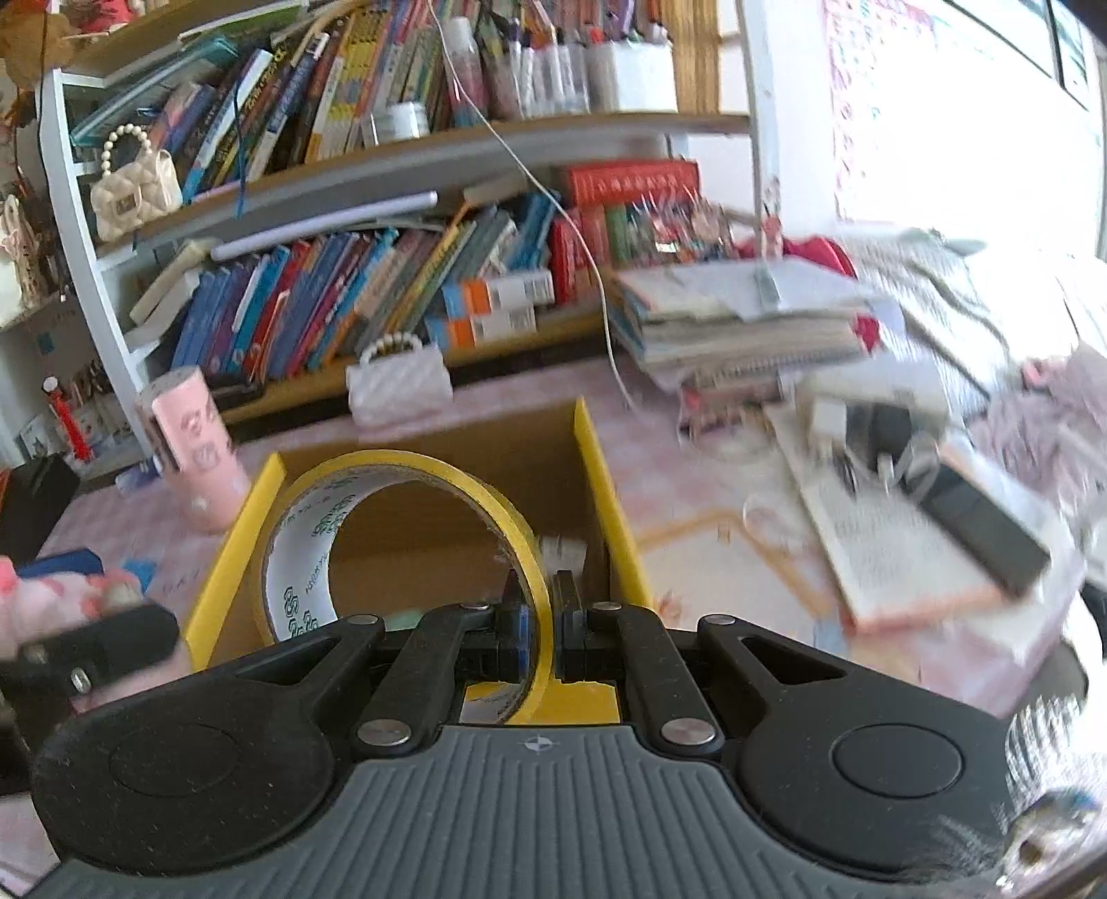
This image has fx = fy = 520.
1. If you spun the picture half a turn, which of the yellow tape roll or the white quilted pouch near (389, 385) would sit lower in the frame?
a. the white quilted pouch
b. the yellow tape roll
a
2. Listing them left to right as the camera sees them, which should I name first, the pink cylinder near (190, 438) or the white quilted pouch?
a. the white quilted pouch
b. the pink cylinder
b
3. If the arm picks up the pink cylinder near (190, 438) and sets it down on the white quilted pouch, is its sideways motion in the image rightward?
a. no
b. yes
b
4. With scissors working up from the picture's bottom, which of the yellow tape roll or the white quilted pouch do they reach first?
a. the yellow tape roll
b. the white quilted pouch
a
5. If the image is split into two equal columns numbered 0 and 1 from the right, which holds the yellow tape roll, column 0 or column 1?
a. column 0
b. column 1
b
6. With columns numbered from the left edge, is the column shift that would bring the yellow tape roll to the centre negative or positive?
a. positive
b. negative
a
